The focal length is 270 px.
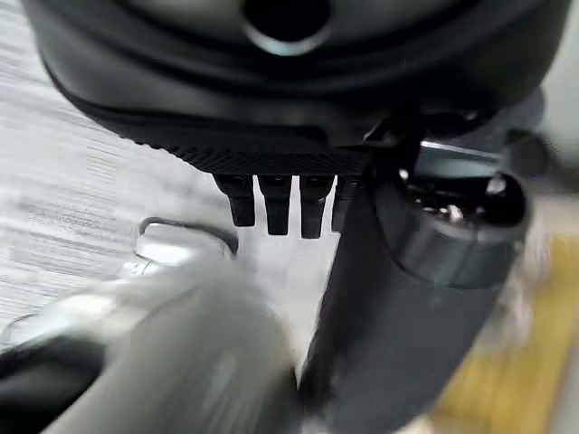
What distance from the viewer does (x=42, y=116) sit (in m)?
0.482

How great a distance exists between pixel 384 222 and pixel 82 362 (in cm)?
9.8

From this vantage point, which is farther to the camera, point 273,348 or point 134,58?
point 273,348

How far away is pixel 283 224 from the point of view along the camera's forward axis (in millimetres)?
191

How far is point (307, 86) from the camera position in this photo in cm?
4.6

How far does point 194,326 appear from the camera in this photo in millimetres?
116

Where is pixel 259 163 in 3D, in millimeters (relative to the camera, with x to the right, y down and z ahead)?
(-13, -20, 83)

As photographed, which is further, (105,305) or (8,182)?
(8,182)

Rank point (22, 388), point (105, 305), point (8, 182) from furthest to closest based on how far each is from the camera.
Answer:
point (8, 182) → point (105, 305) → point (22, 388)

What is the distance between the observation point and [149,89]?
0.047 metres

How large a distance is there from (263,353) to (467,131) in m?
0.083

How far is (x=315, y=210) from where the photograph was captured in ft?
0.559

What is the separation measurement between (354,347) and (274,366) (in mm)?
30

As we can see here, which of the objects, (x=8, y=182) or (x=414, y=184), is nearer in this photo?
(x=414, y=184)

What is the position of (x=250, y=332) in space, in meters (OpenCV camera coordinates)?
(-0.026, 0.051, 0.133)

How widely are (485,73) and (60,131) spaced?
667mm

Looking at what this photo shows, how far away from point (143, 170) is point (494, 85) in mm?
611

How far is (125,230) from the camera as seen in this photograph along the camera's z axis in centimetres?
55.3

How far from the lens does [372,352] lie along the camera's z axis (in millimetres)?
64

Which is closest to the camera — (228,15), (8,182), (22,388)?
(228,15)

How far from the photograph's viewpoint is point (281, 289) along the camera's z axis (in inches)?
26.09

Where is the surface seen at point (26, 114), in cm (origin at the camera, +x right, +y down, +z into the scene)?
(-48.4, -19.9, 47.5)

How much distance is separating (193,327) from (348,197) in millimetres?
95
